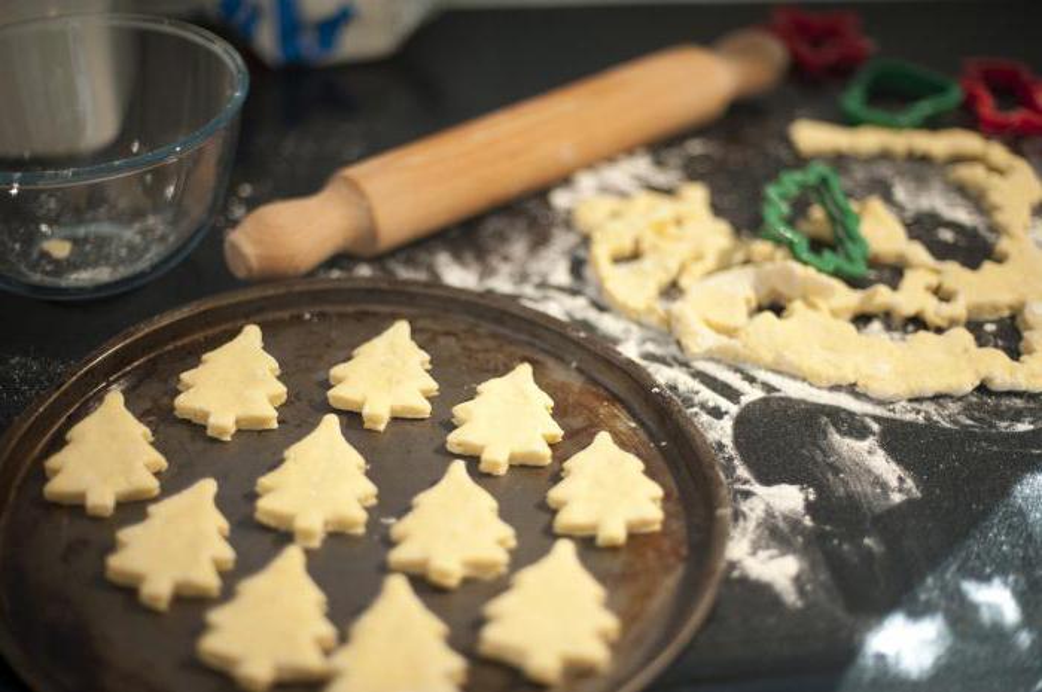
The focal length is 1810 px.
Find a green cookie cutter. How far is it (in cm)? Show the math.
Pixel: (834, 210)
Endpoints: (779, 176), (862, 276)
Size in the image = sqrt((862 - 779)^2 + (276 - 176)^2) = 130 px
True size: about 7.2 cm
Depth = focal length * true size / size in the image = 1810 * 7.2 / 130 = 100.2 cm
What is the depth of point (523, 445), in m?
0.849
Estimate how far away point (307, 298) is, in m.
0.939
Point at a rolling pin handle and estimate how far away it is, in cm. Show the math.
Pixel: (298, 219)
Endpoints: (225, 259), (368, 209)
Size in the image = sqrt((368 - 225)^2 + (259 - 209)^2) = 151 px
True size: about 7.9 cm
Depth = focal length * true size / size in the image = 1810 * 7.9 / 151 = 94.7 cm
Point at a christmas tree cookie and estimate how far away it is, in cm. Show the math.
Pixel: (551, 619)
Endpoints: (496, 660), (599, 584)
Size in the image = sqrt((599 - 496)^2 + (660 - 584)^2) = 128 px
True size: about 5.4 cm
Depth = focal length * true size / size in the image = 1810 * 5.4 / 128 = 76.4 cm
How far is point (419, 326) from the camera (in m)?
0.935
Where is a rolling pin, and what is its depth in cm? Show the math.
Pixel: (502, 155)
Endpoints: (225, 258), (783, 48)
Size in the image = sqrt((783 - 225)^2 + (258 - 48)^2) = 596 px
True size: about 33.6 cm
Depth = focal length * true size / size in the image = 1810 * 33.6 / 596 = 102.0 cm
